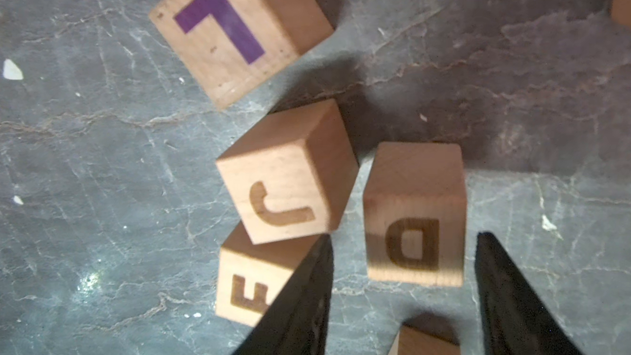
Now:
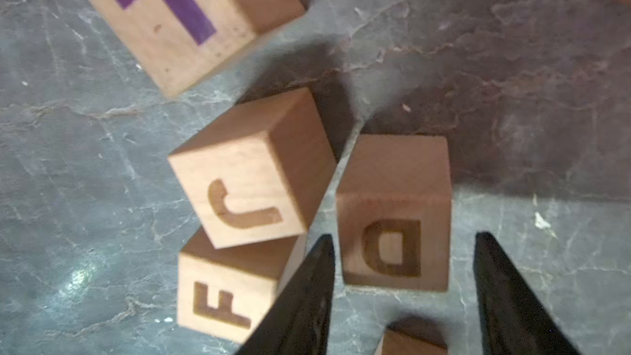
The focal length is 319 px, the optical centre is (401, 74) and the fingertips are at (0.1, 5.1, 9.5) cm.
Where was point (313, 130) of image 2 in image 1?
[340, 138]
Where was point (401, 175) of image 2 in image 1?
[421, 179]
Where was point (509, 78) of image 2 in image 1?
[517, 91]
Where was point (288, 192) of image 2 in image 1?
[321, 193]
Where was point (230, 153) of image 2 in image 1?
[271, 158]
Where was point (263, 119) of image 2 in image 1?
[299, 128]
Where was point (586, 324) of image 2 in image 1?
[591, 322]
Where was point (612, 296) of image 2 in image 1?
[616, 295]
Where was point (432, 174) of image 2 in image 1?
[449, 178]
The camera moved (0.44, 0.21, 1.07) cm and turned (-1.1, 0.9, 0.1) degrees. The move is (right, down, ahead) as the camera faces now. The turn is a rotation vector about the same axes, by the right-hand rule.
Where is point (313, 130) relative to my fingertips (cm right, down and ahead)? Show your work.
Match in image 1: (340, 138)
Lens distortion: small
With the camera's turn undone = (340, 138) rotated by (1.1, -0.9, -0.1) degrees = (335, 132)
Shift in x = 335 - 313 = 22 px
Pixels from centre = 335 - 401 = -66 px
Depth = (focal length × move right - pixels from centre × move ahead) / shift = (319 × 0.44 - (-66) × 1.07) / 22 = (140.36 - (-70.62)) / 22 = 210.98 / 22 = 9.6 cm
Right of the camera = (x - centre x) × depth / focal length = (313 - 401) × 9.6 / 319 = -2.6 cm
Down from the camera = (y - centre y) × depth / focal length = (130 - 74) × 9.6 / 319 = 1.7 cm
Offset = (right, down, depth) - fingertips = (-2.6, 1.7, 9.6) - (0.1, 5.1, 9.5) = (-2.7, -3.4, 0.1) cm
Would closing now pinch that exact spot? no
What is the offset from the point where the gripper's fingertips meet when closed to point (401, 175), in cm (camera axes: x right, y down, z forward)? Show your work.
Match in image 1: (421, 179)
Lens distortion: small
With the camera's turn undone = (421, 179) rotated by (1.1, -0.9, -0.1) degrees = (416, 172)
Shift in x = 416 - 401 = 15 px
Pixels from centre = 416 - 401 = 15 px
Depth = (focal length × move right - pixels from centre × move ahead) / shift = (319 × 0.44 - 15 × 1.07) / 15 = (140.36 - 16.05) / 15 = 124.31 / 15 = 8.3 cm
Right of the camera ≈ 0.0 cm
Down from the camera ≈ 2.4 cm
Offset = (right, down, depth) - fingertips = (0.0, 2.4, 8.3) - (0.1, 5.1, 9.5) = (-0.1, -2.7, -1.2) cm
Would closing now pinch that exact spot? no
